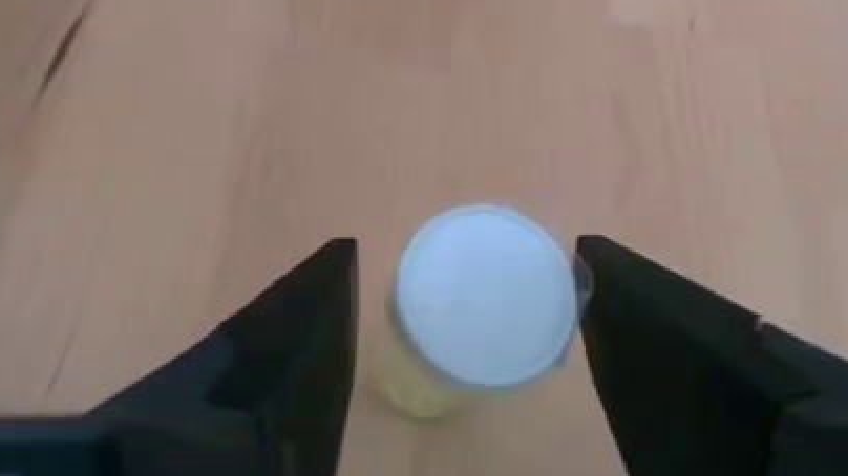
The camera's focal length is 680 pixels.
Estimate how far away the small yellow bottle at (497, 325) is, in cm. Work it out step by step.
Real size ≈ 2.4 cm
Endpoints: (396, 290), (566, 350)
Apparent size = √((566 - 396)² + (350 - 290)²) = 180 px
Depth = focal length · real size / apparent size = 680 · 2.4 / 180 = 9.1 cm
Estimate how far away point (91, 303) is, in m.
0.145
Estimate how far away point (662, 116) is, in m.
0.186
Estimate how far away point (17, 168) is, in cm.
15.6
